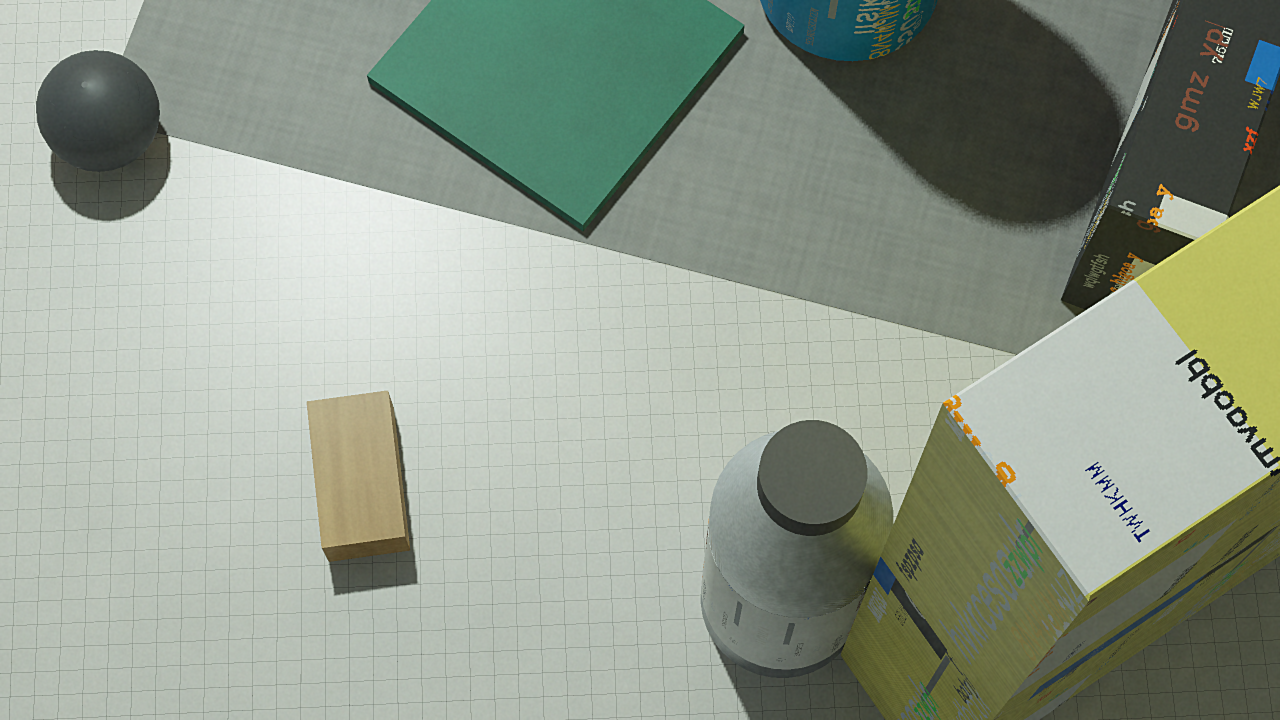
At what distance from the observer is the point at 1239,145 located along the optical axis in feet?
2.456

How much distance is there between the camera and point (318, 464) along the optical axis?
0.785m

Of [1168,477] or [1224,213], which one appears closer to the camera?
[1168,477]

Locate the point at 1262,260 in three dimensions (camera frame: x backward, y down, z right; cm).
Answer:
(-53.1, -2.3, 14.2)

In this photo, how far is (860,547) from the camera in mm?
670

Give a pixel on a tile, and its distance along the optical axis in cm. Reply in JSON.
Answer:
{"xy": [556, 85], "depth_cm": 84.4}

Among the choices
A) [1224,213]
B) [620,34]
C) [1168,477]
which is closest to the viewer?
[1168,477]

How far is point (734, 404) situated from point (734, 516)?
142mm

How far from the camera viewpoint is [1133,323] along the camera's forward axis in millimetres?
526

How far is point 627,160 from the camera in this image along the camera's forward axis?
2.737 feet

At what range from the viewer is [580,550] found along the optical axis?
0.795 meters

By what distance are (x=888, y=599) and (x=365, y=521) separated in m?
0.195

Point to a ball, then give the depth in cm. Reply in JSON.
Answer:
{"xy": [97, 110], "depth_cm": 80.3}

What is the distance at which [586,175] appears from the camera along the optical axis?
2.731 ft

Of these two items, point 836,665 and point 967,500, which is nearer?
point 967,500

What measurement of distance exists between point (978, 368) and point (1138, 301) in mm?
289

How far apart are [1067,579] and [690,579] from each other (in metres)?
0.292

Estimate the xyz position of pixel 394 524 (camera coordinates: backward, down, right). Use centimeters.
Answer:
(-77.8, 5.5, -8.2)

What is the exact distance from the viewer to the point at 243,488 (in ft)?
2.630
